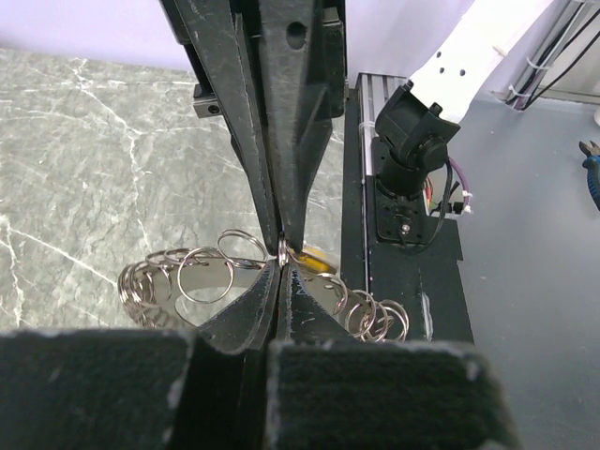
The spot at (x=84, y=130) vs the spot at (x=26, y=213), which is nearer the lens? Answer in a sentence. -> Comparing the spot at (x=84, y=130) with the spot at (x=26, y=213), the nearer to the camera is the spot at (x=26, y=213).
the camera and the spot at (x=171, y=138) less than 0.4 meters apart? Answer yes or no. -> no
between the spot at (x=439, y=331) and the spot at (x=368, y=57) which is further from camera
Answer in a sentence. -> Comparing the spot at (x=368, y=57) and the spot at (x=439, y=331), the more distant object is the spot at (x=368, y=57).
